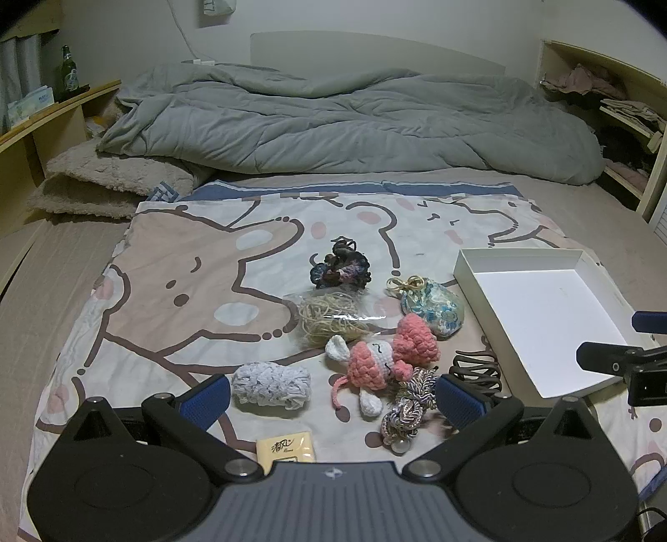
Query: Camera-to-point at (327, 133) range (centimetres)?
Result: About 73.7cm from the camera.
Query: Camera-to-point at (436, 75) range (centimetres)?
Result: About 91.5cm from the camera.
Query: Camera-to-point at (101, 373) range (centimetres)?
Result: About 31.4cm from the camera.
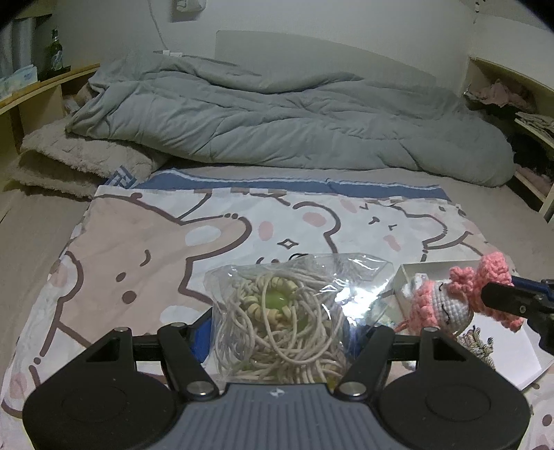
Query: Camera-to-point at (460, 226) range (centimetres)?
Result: About 54.5cm from the camera.
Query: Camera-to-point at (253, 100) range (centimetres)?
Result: About 74.9cm from the camera.
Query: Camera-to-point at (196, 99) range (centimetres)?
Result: About 64.2cm from the camera.
